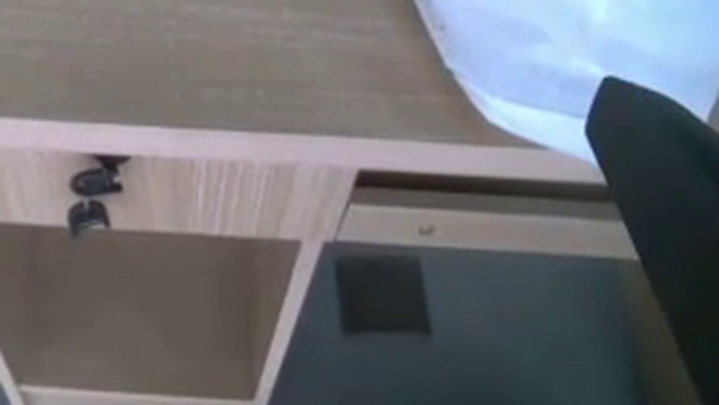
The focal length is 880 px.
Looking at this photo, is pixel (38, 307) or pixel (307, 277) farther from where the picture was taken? Pixel (38, 307) is more distant.
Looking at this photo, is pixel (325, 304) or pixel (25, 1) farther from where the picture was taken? Pixel (325, 304) is more distant.
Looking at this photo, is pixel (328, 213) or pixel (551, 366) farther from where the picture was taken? Pixel (551, 366) is more distant.
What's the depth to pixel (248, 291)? 104 centimeters, roughly.
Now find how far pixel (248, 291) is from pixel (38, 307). Roughly 24 centimeters in a straight line.
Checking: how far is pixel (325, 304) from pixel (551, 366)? It comes to 29 centimeters.
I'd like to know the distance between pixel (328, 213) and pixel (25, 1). Around 23 centimeters, point to point.
